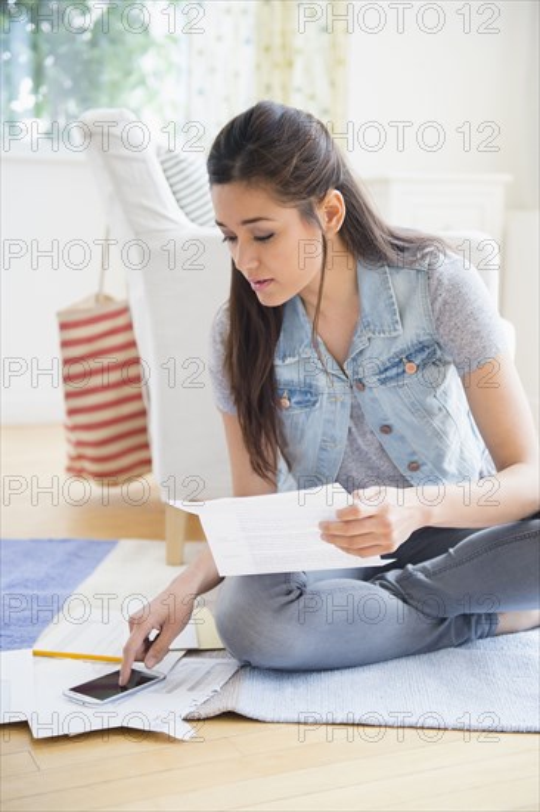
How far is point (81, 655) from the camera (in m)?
2.64
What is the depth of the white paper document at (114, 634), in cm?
271.8
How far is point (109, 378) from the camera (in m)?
3.57
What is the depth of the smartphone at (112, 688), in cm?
250.8
